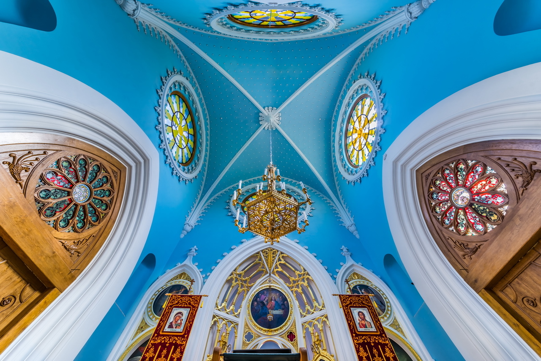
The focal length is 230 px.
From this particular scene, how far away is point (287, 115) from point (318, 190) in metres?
3.37

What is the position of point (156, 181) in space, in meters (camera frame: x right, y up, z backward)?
(-3.02, -0.02, -6.00)

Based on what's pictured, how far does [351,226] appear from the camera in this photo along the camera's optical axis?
7699 millimetres

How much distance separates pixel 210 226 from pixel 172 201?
1920 mm

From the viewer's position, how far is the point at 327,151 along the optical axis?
31.0ft

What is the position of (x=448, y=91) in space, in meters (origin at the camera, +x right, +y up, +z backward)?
(3.22, 1.60, -4.11)

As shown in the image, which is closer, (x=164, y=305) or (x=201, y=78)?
(x=164, y=305)

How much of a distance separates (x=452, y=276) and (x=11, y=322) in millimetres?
7452

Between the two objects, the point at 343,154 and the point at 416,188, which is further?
the point at 343,154

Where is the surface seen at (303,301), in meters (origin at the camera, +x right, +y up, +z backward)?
(1.01, -3.66, -6.89)

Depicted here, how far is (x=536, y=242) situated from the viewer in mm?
3391

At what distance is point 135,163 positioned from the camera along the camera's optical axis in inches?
219

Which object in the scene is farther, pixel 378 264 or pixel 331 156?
pixel 331 156

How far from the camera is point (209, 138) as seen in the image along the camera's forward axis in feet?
31.0

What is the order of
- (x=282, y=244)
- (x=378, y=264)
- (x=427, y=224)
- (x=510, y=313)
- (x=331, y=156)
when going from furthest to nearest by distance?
(x=331, y=156) → (x=282, y=244) → (x=378, y=264) → (x=427, y=224) → (x=510, y=313)

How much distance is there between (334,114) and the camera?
900cm

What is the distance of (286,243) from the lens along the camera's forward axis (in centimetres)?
765

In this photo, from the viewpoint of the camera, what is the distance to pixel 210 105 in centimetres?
895

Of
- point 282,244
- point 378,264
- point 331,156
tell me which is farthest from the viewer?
point 331,156

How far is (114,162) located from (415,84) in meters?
6.74

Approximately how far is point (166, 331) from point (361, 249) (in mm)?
5774

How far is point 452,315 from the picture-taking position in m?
4.21

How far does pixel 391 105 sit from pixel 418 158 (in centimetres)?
152
